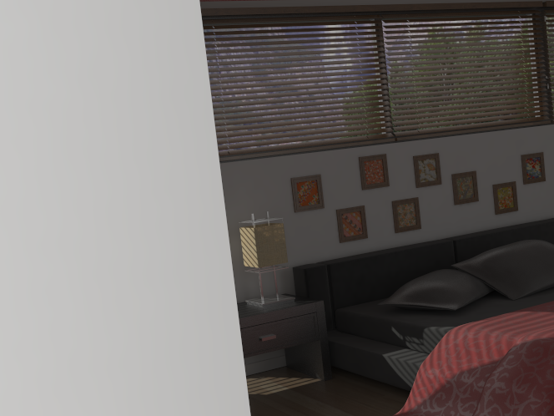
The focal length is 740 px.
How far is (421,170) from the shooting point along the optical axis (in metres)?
4.76

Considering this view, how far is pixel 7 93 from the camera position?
1.32 ft

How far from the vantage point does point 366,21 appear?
4.92 m

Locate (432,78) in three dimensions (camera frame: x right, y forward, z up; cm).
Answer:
(105, 516, 87)

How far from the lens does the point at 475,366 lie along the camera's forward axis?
10.0 feet

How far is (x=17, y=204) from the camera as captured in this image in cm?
40

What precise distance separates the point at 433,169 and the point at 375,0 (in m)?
1.13

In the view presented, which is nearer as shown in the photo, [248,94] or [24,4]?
[24,4]

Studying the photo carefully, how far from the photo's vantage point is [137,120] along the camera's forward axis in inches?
17.2

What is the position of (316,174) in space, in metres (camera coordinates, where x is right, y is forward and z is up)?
(0.23, 4.39, 0.20)

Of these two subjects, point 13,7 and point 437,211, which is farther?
point 437,211

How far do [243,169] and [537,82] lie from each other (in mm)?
2714

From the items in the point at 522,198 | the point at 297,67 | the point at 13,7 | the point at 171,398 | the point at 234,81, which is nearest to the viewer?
the point at 13,7

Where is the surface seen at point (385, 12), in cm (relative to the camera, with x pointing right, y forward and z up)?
(71, 502, 128)

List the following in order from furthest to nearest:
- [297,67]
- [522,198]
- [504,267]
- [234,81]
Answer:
[522,198], [297,67], [234,81], [504,267]

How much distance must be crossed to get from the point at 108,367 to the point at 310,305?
345cm

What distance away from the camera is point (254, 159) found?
454 centimetres

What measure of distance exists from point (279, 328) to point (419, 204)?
1471mm

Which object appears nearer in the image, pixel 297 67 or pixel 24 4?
pixel 24 4

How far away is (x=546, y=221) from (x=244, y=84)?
2.21m

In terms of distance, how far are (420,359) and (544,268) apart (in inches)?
43.8

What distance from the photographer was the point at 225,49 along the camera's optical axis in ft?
14.5

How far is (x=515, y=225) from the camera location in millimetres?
4992
